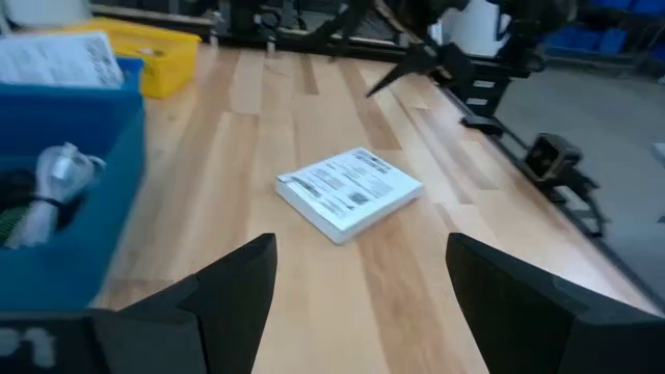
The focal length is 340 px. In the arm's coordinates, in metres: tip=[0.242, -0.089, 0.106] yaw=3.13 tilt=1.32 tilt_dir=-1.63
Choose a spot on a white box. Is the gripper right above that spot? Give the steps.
White box: pixel (349, 188)
Where the gripper would land: below the picture
Offset right in the picture: about 0.022 m
Offset up in the picture: about 0.196 m
Picture right, in the arm's axes = (cos(yaw), sin(yaw)) = (cos(3.13), sin(3.13)) = (-1.000, 0.012)
Picture up, in the arm's axes = (-sin(yaw), cos(yaw)) = (-0.012, -1.000)
Move = offset right * picture right + offset up * picture up = 0.022 * (-1.000, 0.012) + 0.196 * (-0.012, -1.000) = (-0.024, -0.196) m
New position = tip + move = (0.242, -0.089) + (-0.024, -0.196) = (0.218, -0.285) m
Length of the move = sqrt((-0.024)^2 + (-0.196)^2) = 0.197 m
Lined up (within 0.02 m)? 0.197 >= 0.02, so no
